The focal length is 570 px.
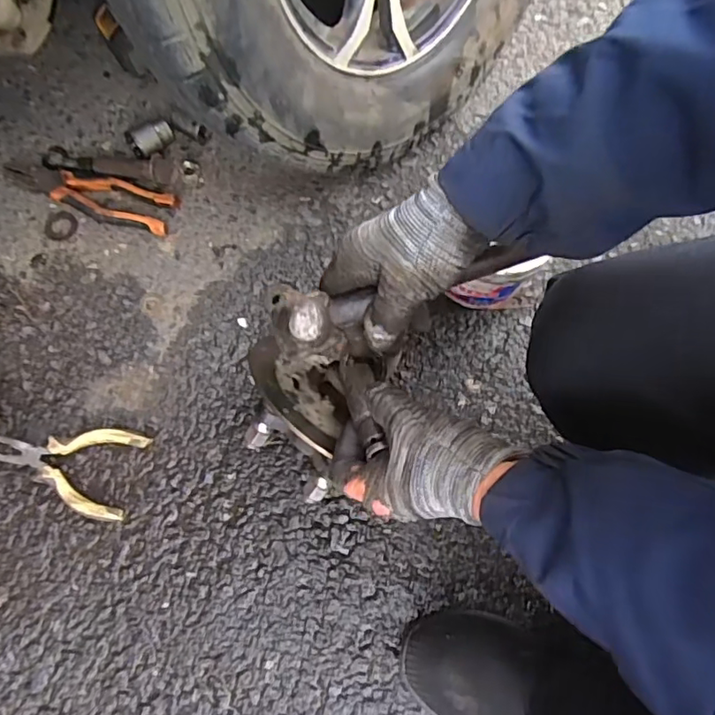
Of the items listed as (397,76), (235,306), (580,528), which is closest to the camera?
(580,528)

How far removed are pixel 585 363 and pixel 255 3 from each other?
33.9 centimetres

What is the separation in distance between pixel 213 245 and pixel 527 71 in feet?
1.517

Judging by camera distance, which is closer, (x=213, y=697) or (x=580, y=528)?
(x=580, y=528)

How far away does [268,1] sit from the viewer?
41.5 centimetres

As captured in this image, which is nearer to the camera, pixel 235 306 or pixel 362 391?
pixel 362 391

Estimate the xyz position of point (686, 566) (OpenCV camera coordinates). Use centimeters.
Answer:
(14.0, 8.9, 23.5)

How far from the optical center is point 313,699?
1.671 ft

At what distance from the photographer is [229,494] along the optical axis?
0.560 metres

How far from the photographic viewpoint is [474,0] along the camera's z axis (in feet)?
1.819

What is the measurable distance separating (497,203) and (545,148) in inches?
1.59

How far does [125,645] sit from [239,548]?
13.0 centimetres

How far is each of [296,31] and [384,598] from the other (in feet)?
1.636

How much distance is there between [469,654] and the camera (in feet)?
1.541

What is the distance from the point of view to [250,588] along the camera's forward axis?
536 millimetres

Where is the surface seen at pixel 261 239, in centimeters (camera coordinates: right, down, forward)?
(-10.7, -13.2, 63.8)

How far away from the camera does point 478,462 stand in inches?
13.25

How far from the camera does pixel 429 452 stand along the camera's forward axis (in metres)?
0.346

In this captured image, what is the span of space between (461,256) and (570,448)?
0.133m

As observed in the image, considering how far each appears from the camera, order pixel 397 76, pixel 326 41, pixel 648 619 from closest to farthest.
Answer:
1. pixel 648 619
2. pixel 326 41
3. pixel 397 76

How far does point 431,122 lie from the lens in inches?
24.34

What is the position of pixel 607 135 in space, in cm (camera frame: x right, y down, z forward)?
(12.5, -11.0, 27.7)

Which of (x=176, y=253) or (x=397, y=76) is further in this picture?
(x=176, y=253)
